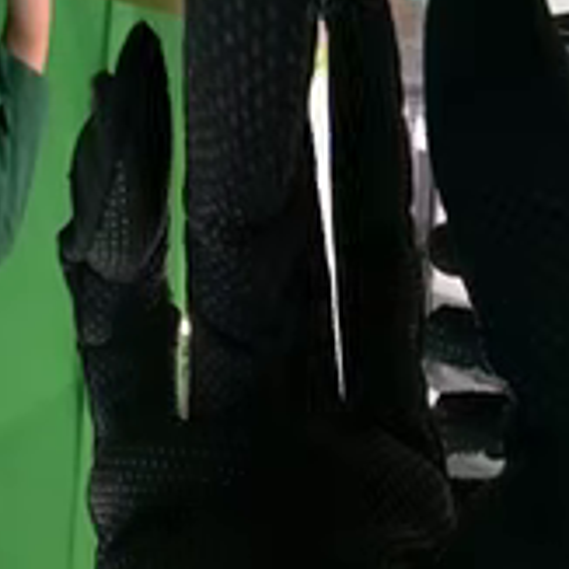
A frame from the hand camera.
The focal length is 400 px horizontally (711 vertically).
Between the surface at (64,85) and the surface at (26,350), how far is it?
51 cm

Say which is nearer to the lens: the surface at (85,556) or the surface at (64,85).
The surface at (64,85)

If I'm looking through this camera, how far away is the surface at (47,539)?
138 cm

how far is the surface at (1,535) from the surface at (85,556) in real life
32 cm

Quick one: depth of the surface at (22,490)?
129 cm

